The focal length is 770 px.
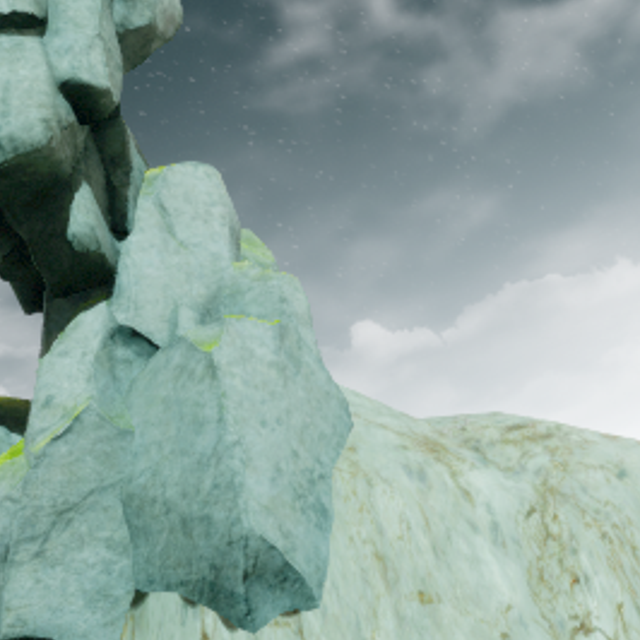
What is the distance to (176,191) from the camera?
70.6 feet

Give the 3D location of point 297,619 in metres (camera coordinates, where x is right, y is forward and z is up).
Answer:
(-0.24, 17.09, -5.89)

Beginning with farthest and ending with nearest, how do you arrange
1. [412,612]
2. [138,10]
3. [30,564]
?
[138,10]
[30,564]
[412,612]

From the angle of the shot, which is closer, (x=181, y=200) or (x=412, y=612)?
(x=412, y=612)

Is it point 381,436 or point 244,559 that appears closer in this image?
point 244,559

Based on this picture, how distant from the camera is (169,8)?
70.1ft

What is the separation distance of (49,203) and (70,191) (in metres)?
0.51

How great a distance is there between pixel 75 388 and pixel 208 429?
3222mm

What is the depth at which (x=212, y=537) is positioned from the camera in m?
17.2

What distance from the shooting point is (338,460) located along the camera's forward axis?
19.0 meters

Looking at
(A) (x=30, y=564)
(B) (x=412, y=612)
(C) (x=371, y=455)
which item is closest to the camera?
(B) (x=412, y=612)

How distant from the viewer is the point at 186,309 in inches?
786

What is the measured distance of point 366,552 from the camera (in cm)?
1751

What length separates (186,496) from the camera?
57.7 ft

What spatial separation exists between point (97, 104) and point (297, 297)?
6725 mm

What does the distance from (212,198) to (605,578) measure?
1373 cm

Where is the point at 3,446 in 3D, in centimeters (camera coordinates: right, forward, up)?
(-699, 2048, -268)

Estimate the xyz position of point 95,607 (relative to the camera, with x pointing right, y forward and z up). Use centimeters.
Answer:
(-428, 1811, -564)

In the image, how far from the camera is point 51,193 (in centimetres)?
1884

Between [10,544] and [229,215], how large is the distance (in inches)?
359

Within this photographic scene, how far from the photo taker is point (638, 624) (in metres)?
15.4

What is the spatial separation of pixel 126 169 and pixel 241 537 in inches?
381
